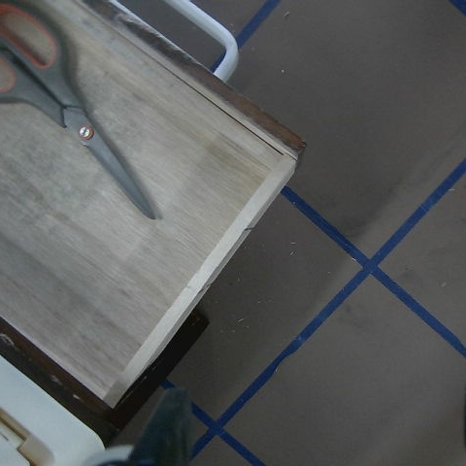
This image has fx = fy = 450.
The straight-line distance between the gripper tips and the handle located at 18,26 is 35.3 cm.
